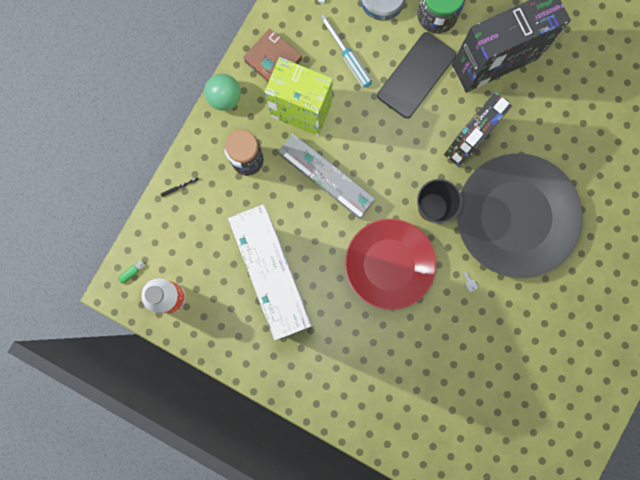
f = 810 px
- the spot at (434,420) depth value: 1.45 m
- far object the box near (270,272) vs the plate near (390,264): the plate
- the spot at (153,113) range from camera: 2.27 m
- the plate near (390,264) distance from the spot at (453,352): 0.19 m
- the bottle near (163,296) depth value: 1.34 m
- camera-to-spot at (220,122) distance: 1.51 m
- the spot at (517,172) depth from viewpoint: 1.49 m
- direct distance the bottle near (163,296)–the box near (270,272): 0.26 m
